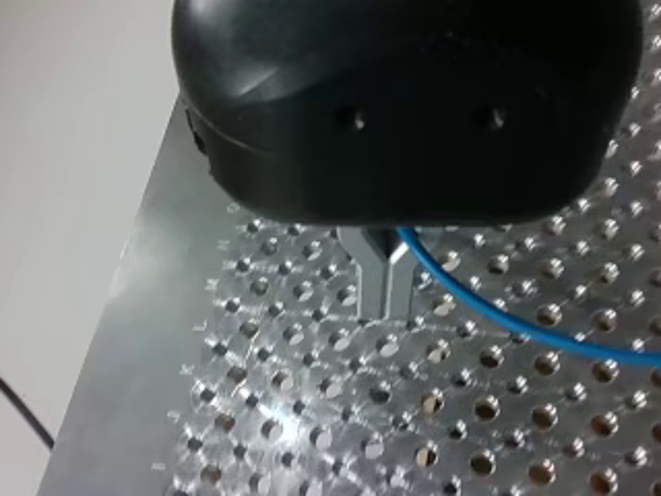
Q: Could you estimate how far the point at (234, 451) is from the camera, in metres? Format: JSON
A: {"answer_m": 0.244}
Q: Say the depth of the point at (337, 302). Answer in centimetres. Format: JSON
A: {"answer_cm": 26.3}
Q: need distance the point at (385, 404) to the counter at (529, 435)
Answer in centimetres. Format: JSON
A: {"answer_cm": 5.3}
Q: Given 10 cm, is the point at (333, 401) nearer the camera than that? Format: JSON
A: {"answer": false}
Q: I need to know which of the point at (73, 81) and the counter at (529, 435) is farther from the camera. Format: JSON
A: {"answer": "point at (73, 81)"}
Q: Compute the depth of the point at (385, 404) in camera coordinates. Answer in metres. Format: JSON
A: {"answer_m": 0.240}
